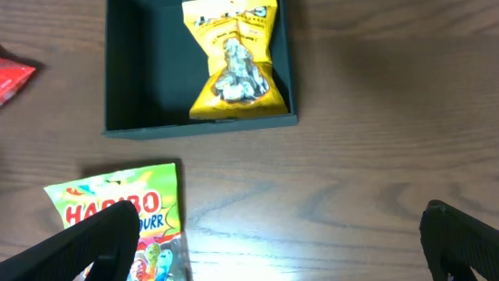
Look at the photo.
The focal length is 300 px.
How big is the gap between the gripper tips and the yellow snack packet?
11.6 inches
